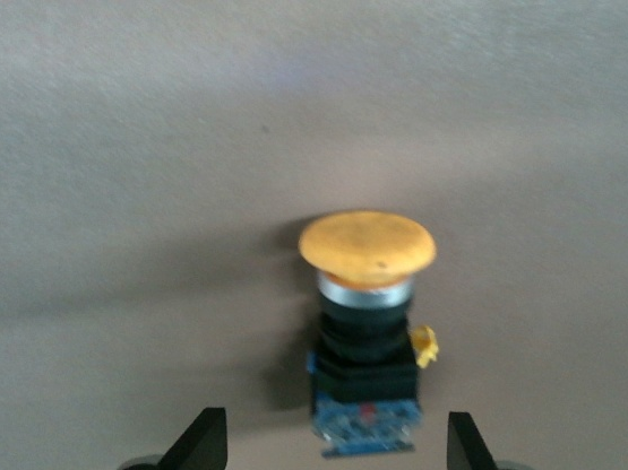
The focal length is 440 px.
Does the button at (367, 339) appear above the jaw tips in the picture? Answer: Yes.
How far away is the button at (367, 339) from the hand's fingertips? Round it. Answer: 6 cm.
